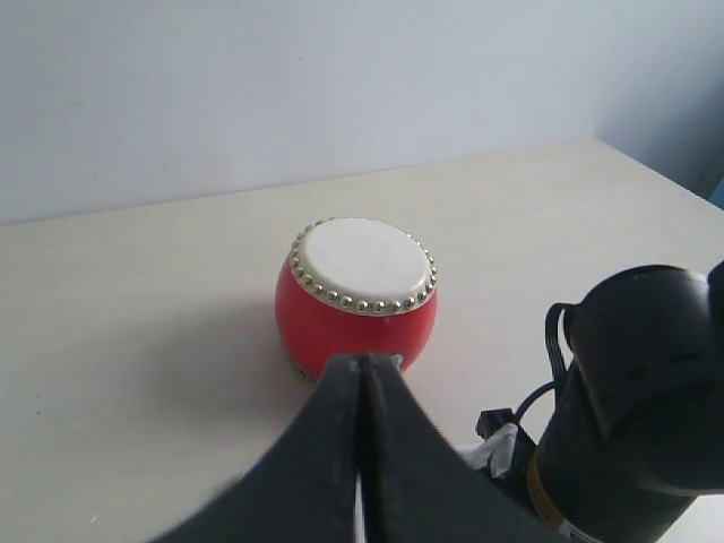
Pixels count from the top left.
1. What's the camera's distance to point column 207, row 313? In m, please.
approximately 0.514 meters
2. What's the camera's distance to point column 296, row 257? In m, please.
approximately 0.442 meters
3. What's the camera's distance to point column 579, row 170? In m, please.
approximately 0.911 meters
